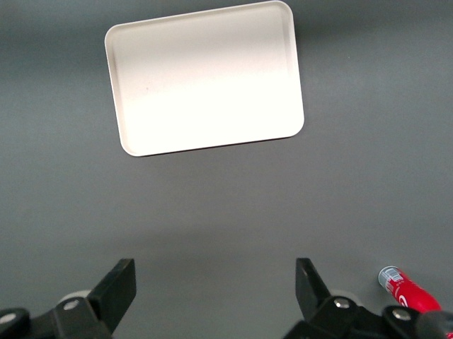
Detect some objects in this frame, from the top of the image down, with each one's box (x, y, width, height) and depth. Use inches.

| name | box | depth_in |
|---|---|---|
| white rectangular tray | [105, 1, 199, 155] | 21.6 |
| red soda can | [378, 266, 64, 47] | 19.1 |

